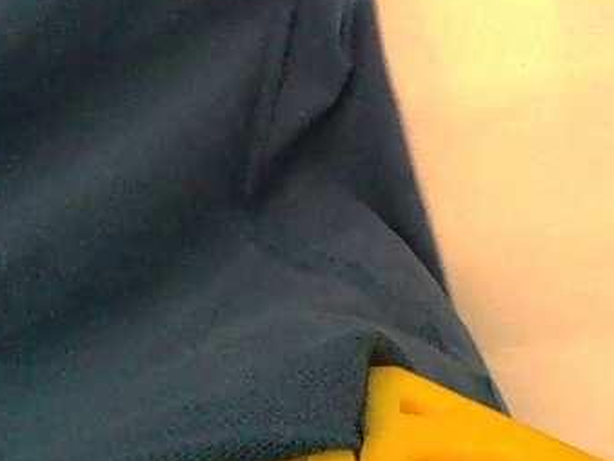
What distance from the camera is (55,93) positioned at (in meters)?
0.294

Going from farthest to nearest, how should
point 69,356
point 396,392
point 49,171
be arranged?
point 49,171, point 69,356, point 396,392

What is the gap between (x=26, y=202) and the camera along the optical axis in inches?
11.11

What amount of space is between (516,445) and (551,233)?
181mm

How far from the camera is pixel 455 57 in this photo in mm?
281

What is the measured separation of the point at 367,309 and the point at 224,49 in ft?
0.424

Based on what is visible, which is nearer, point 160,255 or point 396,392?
point 396,392

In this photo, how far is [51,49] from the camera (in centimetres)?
29.1

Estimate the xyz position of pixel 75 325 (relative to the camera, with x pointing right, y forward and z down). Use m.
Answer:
(-0.082, 0.265, 0.033)

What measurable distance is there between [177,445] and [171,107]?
229 mm

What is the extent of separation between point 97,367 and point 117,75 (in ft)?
0.390

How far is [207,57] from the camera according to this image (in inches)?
11.67

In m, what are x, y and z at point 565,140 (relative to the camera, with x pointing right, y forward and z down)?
(0.094, 0.252, -0.032)

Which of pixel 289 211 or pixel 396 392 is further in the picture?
pixel 289 211

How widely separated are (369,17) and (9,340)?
0.187 meters

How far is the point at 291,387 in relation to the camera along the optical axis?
0.085 metres

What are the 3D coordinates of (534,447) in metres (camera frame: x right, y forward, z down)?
(0.023, 0.072, 0.022)

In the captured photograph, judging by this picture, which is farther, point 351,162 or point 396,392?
point 351,162

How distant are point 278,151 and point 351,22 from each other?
2.67 inches

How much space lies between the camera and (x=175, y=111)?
0.286 metres

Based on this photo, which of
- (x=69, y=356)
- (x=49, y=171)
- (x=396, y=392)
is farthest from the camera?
(x=49, y=171)

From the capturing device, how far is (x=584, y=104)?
0.836ft

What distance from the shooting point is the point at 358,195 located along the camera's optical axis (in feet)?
0.872
